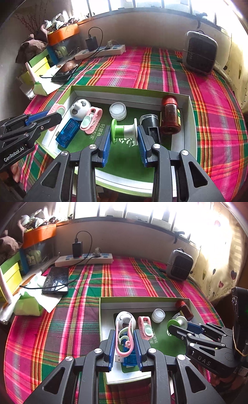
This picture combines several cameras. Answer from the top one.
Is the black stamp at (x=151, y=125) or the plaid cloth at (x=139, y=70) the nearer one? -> The black stamp
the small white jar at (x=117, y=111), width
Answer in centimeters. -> Approximately 2.6 centimeters
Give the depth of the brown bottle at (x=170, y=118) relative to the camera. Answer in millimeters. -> Approximately 117 millimeters
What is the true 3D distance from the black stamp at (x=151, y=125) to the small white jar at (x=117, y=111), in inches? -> Approximately 2.2 inches
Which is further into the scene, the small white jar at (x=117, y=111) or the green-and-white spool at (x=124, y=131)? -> The small white jar
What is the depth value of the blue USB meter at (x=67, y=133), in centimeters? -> Approximately 13.8 centimeters
